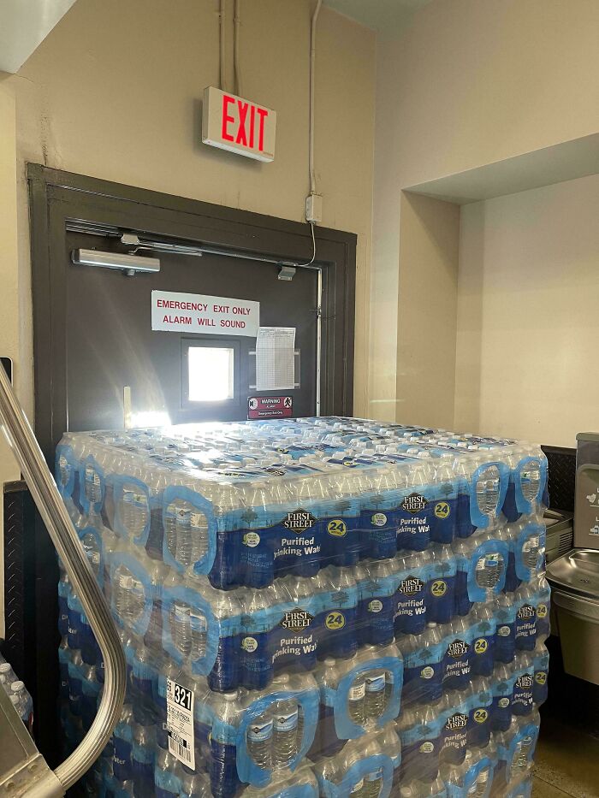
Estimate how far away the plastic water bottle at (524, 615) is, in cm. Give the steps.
Edge pixels: (526, 588), (526, 650)
Real size ≈ 19.9 cm
Apparent size = 650 − 588 = 62 px
Focal length ≈ 590 px
Distance = focal length × real size / apparent size = 590 × 19.9 / 62 = 189.4 cm
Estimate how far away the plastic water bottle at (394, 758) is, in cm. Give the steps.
Edge pixels: (390, 723), (392, 797)
Real size ≈ 19.4 cm
Apparent size = √((392 − 390)² + (797 − 723)²) = 74 px
Distance = focal length × real size / apparent size = 590 × 19.4 / 74 = 154.7 cm
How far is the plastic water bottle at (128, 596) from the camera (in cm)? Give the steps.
Edge pixels: (130, 556), (129, 631)
Real size ≈ 20.7 cm
Apparent size = √((130 − 129)² + (631 − 556)²) = 75 px
Distance = focal length × real size / apparent size = 590 × 20.7 / 75 = 162.8 cm
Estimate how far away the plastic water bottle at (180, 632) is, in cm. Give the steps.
Edge pixels: (181, 601), (183, 656)
Real size ≈ 12.8 cm
Apparent size = √((183 − 181)² + (656 − 601)²) = 55 px
Distance = focal length × real size / apparent size = 590 × 12.8 / 55 = 137.3 cm
